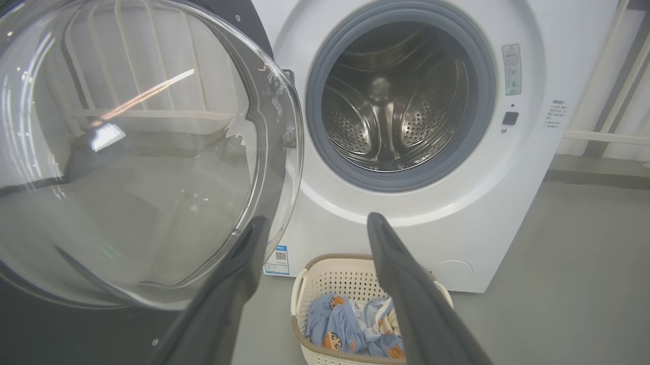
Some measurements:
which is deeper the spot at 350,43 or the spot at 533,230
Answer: the spot at 533,230
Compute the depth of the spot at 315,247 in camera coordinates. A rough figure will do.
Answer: 0.61 m
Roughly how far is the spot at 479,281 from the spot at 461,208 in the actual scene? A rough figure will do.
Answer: 0.23 m
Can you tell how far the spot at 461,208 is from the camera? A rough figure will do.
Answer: 0.52 m
